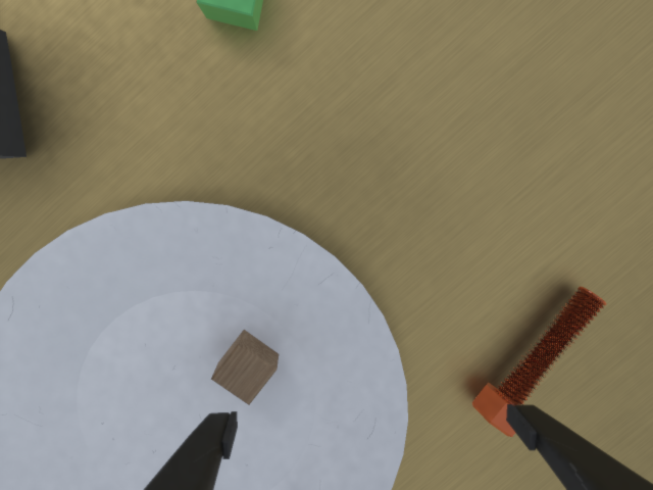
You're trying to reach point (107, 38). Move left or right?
left
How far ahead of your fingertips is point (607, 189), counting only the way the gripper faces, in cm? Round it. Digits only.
14
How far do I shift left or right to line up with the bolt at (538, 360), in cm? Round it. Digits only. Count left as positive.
-10
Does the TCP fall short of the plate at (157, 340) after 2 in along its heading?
Yes
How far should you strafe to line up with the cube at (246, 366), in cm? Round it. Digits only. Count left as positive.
+5
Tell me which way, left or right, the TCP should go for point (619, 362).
right
